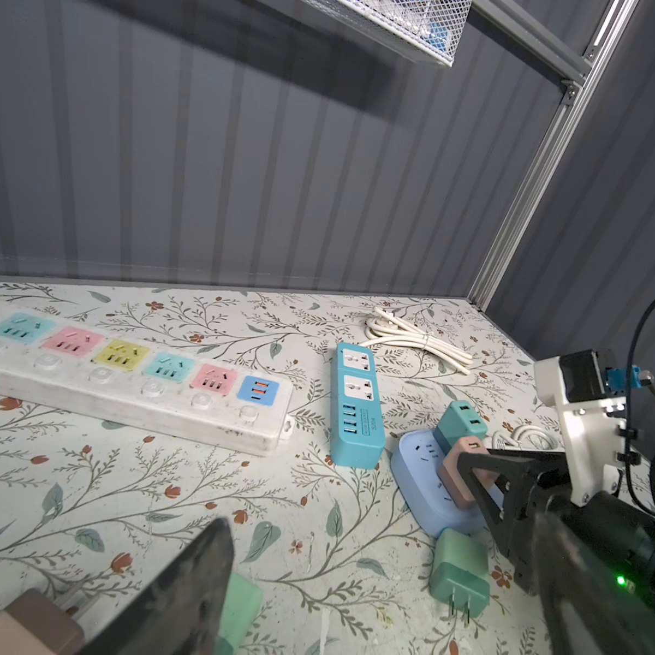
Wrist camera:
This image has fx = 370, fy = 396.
Horizontally in the photo, is the path from the floral cloth near [12, 496] to the green plug near [460, 588] to the right or to the left?
[1] right
[2] left
Answer:
[1]
in the frame, does the blue power strip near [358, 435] sit left or right of the teal plug near [460, 424]?
[1] left
[2] right
Answer:
[1]
What vertical direction in the picture is the blue power strip from the green plug near [460, 588], up or down?
[1] up
[2] down
Answer:
[1]
With the teal plug near [460, 424] as the fixed target, is the green plug near [460, 588] moved down or up in the image?
[1] down
[2] up
Answer:
[2]
